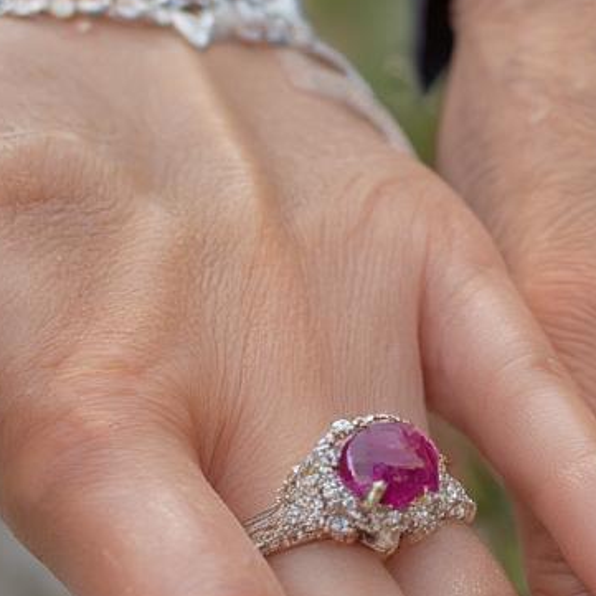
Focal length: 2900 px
Question: What's the pink gemstone located at x=390, y=463's width, in meters? Number only.
Answer: 0.012

Question: camera to the diamond ring located at x=365, y=491 distance pls
In meters, please. Number only.
Answer: 0.339

Question: how long is the diamond ring located at x=365, y=491 actually, not in the image
In meters, please. Number only.
Answer: 0.025

Question: What depth does the camera see the pink gemstone located at x=390, y=463 at, in meters? Number only.
Answer: 0.342

